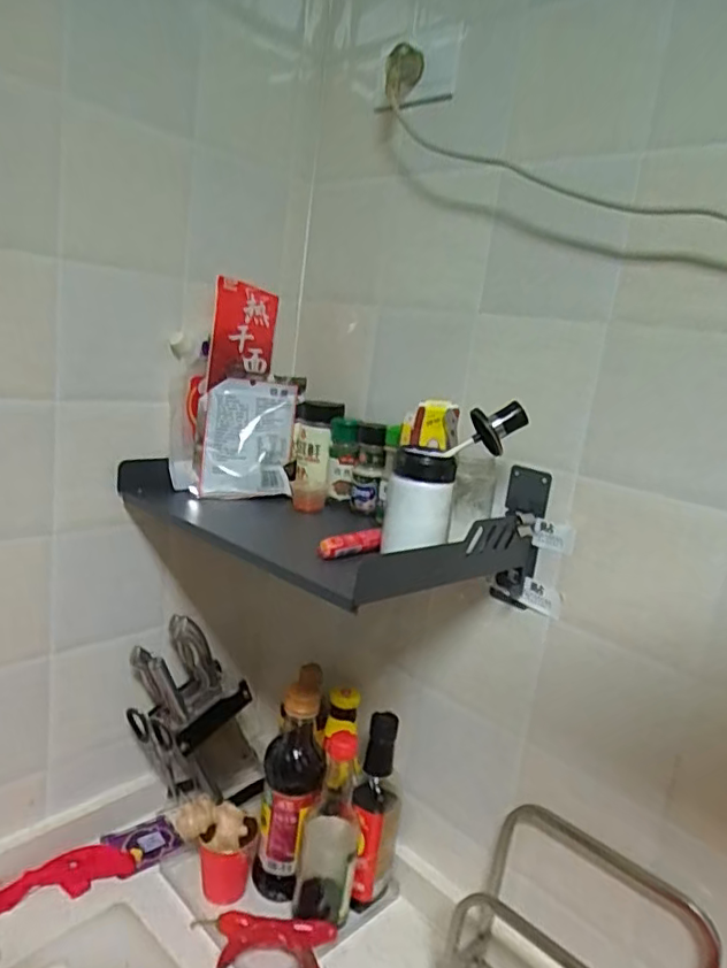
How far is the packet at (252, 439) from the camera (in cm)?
82.1
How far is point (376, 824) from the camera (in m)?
0.763
